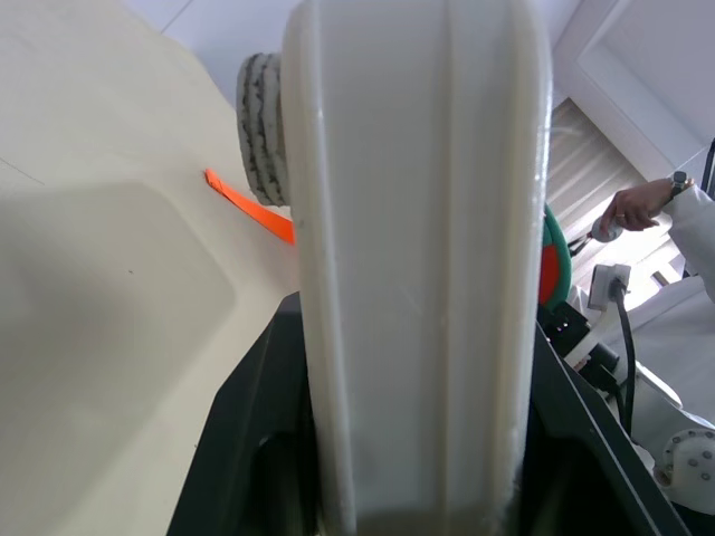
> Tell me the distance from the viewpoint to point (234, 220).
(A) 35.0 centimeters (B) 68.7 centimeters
(A)
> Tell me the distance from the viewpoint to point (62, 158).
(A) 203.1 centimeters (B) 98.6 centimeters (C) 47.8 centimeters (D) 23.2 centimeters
(D)
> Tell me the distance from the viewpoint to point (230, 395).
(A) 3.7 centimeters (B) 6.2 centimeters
(B)
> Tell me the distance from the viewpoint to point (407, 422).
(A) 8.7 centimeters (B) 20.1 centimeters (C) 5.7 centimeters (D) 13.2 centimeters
(C)
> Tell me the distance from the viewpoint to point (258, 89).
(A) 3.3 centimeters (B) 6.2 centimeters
(B)
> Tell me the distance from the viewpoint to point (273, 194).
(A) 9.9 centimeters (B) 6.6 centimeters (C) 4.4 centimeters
(B)
